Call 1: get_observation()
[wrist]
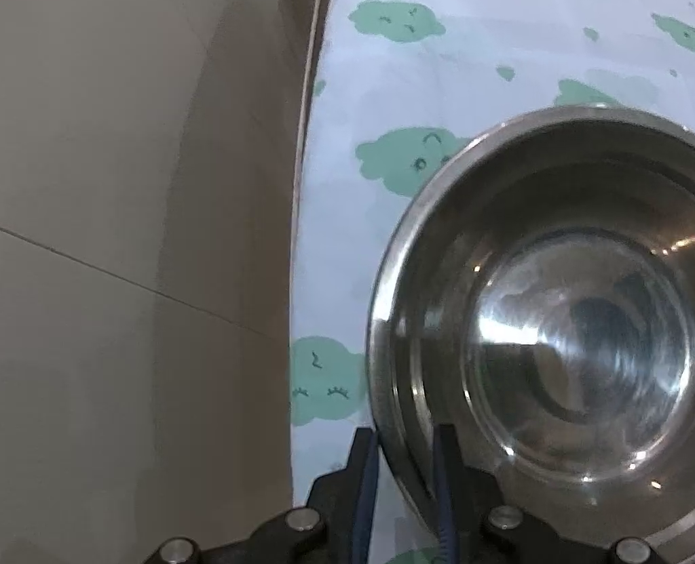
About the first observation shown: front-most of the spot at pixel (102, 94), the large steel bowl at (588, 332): The large steel bowl at (588, 332).
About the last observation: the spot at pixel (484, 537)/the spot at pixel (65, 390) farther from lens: The spot at pixel (65, 390).
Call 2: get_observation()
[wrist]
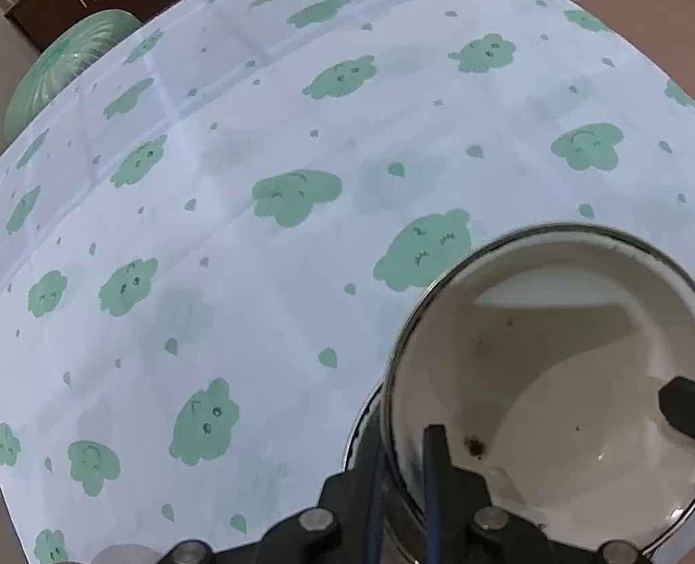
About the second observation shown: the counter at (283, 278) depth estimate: 28.5 centimetres.
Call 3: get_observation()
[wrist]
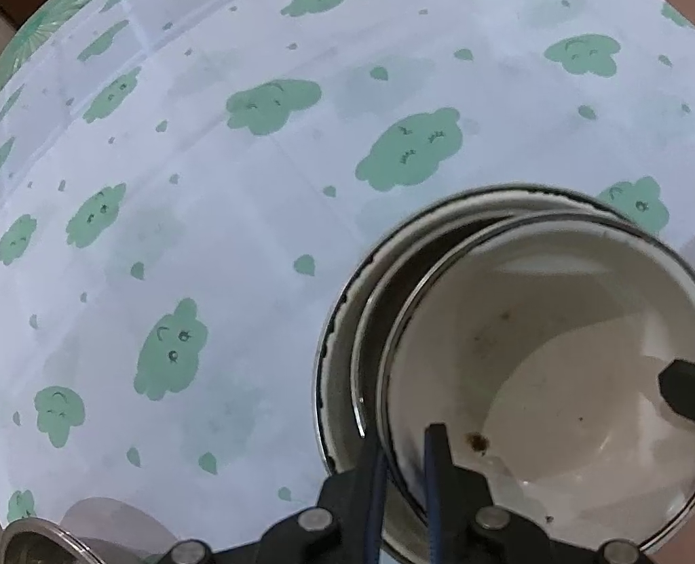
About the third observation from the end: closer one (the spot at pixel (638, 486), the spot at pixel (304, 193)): The spot at pixel (638, 486).
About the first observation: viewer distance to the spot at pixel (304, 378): 20.1 centimetres.
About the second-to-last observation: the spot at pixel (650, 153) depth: 25.9 centimetres.
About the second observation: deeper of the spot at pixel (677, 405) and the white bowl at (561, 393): The white bowl at (561, 393).
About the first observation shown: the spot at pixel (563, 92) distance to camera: 21.2 centimetres.
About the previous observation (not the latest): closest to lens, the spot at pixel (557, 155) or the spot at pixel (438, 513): The spot at pixel (438, 513).
